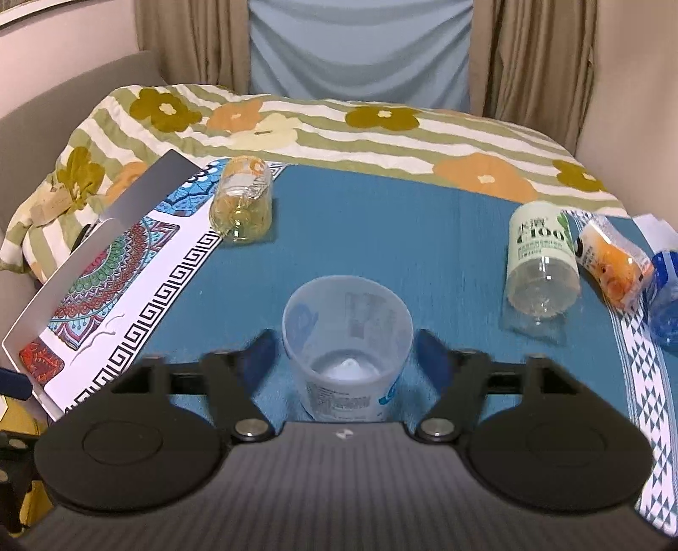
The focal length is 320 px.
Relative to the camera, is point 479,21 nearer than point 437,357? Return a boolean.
false
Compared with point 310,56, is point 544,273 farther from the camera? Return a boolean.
false
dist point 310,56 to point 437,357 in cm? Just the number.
161.9
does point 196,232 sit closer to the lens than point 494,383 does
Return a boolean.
false
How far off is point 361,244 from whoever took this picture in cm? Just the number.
29.3
